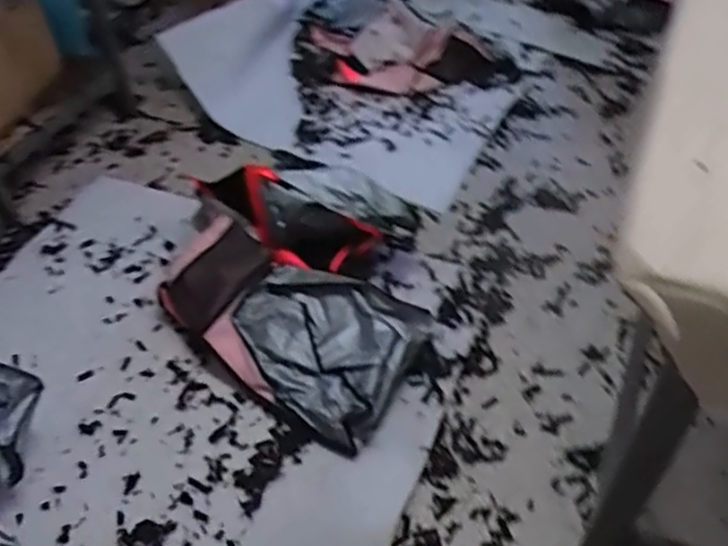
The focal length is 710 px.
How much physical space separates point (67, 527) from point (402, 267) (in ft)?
2.69

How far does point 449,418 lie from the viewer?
1.31 meters

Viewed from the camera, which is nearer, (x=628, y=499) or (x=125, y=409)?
(x=628, y=499)

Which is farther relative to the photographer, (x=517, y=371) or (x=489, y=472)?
(x=517, y=371)

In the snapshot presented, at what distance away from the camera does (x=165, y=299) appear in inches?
57.08

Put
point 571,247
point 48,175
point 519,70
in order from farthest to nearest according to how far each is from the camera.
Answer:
point 519,70
point 48,175
point 571,247

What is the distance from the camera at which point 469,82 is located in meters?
2.03

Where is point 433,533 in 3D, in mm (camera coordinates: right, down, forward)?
(113, 424, 1179)

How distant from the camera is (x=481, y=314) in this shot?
1484mm

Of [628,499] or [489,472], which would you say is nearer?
[628,499]

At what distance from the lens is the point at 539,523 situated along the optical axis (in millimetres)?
1187

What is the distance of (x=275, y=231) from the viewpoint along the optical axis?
1530 mm

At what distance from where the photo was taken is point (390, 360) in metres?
1.33

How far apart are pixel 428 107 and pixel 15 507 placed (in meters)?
1.42

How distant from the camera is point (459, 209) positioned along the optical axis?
66.78 inches

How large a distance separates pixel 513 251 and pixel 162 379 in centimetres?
80.1

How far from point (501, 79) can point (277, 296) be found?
104.9 centimetres

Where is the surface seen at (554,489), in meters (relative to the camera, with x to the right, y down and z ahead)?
(0.320, 0.365, 1.223)

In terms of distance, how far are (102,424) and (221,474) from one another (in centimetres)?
25.2

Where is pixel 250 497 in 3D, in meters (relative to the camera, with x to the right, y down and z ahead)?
(-0.195, 0.384, 1.225)

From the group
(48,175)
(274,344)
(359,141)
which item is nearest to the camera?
(274,344)

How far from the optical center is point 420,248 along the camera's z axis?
1652mm

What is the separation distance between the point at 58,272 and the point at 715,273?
1401 mm
